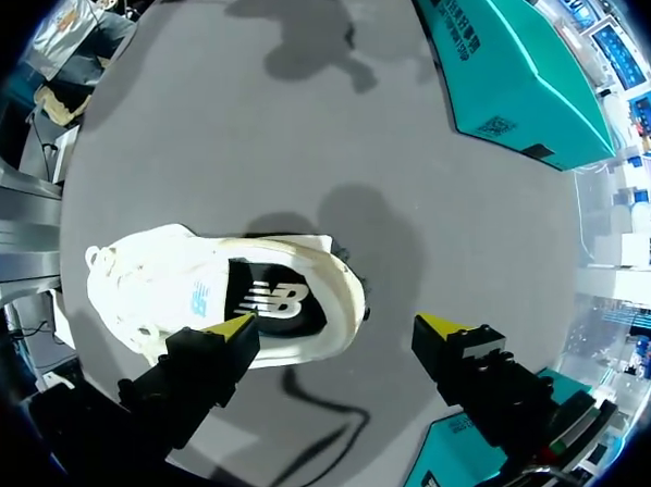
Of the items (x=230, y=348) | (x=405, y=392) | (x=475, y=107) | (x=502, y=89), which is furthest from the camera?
(x=405, y=392)

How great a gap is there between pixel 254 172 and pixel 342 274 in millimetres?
146

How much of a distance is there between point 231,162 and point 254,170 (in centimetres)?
2.7

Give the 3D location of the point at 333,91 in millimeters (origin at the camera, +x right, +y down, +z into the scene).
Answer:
(7, -170, 219)

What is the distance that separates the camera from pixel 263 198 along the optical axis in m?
0.21

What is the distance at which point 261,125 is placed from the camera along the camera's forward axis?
0.21 m

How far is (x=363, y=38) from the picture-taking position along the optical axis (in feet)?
0.73

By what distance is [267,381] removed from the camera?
214 millimetres

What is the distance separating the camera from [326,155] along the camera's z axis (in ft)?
0.72

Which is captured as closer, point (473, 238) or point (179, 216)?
point (179, 216)

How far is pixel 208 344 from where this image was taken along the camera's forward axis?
0.07m

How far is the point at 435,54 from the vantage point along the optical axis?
0.23 meters

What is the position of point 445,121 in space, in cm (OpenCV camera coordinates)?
(14.7, -15.1, 22.8)

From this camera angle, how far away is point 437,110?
227 mm

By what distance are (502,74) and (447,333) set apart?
9.44 inches

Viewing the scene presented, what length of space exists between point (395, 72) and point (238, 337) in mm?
316

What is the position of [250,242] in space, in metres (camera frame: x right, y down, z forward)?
(-0.045, 0.000, 0.136)

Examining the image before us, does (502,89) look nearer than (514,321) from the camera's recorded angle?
Yes

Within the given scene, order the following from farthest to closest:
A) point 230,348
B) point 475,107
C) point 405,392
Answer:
point 405,392, point 475,107, point 230,348

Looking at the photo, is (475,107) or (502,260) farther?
(502,260)

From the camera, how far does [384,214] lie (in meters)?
0.22

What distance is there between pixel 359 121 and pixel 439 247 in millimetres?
160

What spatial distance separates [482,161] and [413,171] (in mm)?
111
